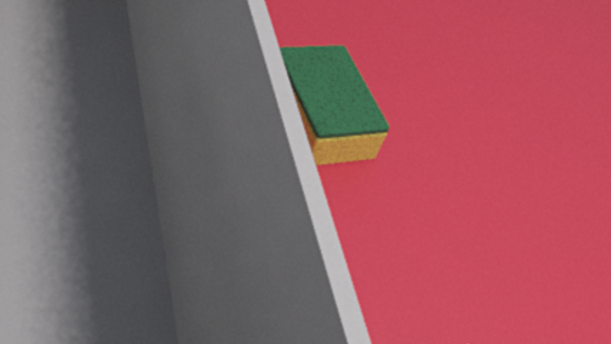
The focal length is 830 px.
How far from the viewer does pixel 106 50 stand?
63.0 centimetres

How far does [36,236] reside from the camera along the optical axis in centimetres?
51.0

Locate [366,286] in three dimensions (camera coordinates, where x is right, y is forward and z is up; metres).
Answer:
(0.041, 0.554, -0.076)

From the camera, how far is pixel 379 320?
0.539 metres

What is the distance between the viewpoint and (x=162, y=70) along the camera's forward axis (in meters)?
0.536

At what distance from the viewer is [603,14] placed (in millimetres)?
880

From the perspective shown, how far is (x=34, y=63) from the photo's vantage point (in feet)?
1.974

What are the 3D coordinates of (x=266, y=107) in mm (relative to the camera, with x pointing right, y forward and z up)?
(-15, 335, 26)

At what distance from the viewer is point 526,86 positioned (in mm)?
753

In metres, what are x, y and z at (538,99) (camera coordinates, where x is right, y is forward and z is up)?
(0.214, 0.746, 0.067)

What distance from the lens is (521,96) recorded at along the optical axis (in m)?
0.741

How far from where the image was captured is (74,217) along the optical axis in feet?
1.726
